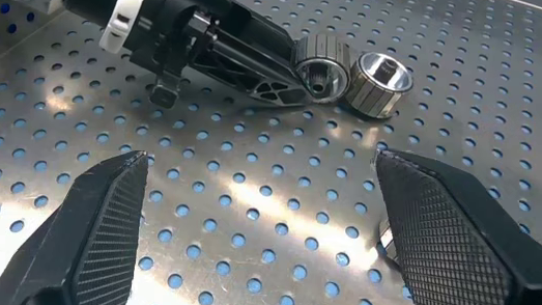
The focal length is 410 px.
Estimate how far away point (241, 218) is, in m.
0.20
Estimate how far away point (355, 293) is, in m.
0.18
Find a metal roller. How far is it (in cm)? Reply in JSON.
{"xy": [380, 80], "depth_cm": 24.2}
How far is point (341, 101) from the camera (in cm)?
26.3
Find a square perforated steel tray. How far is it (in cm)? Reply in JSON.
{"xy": [260, 270], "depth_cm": 18.5}
